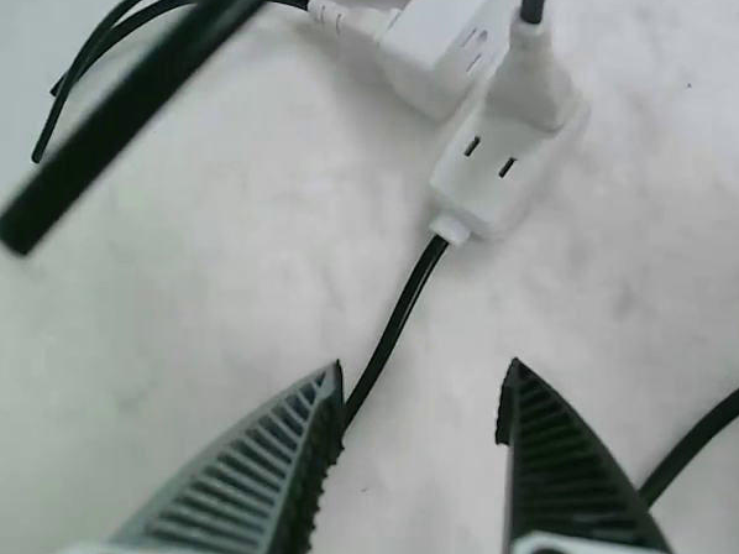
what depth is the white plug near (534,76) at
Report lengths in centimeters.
approx. 12.7 cm
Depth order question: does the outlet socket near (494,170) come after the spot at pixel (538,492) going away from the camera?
yes
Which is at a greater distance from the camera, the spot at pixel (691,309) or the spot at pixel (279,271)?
the spot at pixel (279,271)
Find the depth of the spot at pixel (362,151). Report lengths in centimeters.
approx. 17.1 cm
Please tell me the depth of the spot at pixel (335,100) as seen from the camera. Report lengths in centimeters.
approx. 17.5 cm
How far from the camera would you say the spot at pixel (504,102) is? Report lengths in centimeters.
approx. 14.0 cm
